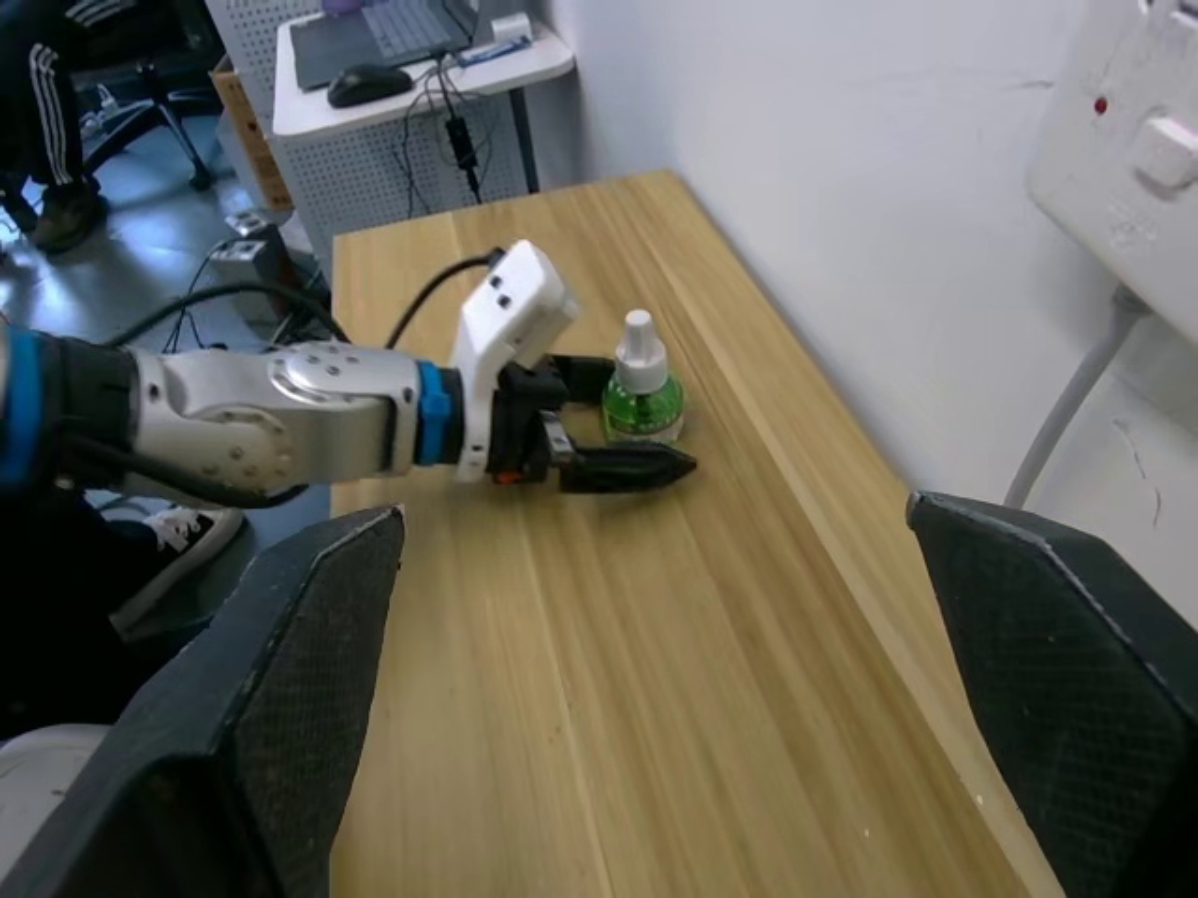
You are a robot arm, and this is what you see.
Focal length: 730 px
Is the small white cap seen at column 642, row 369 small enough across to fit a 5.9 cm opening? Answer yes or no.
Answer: yes
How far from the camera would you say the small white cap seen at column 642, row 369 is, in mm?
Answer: 386 mm
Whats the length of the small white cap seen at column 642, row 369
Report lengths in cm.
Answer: 4.4 cm
